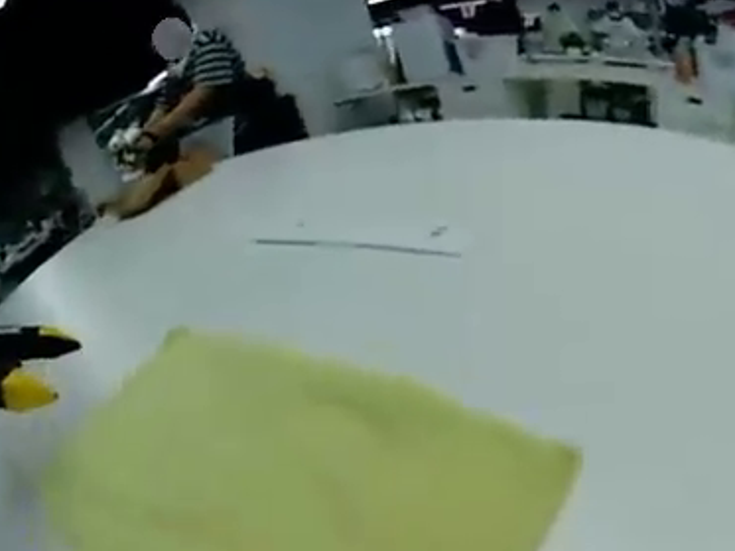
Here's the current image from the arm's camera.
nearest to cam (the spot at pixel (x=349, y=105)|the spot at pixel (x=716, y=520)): the spot at pixel (x=716, y=520)
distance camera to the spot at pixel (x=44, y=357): 11.7 in
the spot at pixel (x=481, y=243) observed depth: 14.9 in
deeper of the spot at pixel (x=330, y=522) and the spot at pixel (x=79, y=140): the spot at pixel (x=79, y=140)
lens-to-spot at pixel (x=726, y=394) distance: 6.6 in
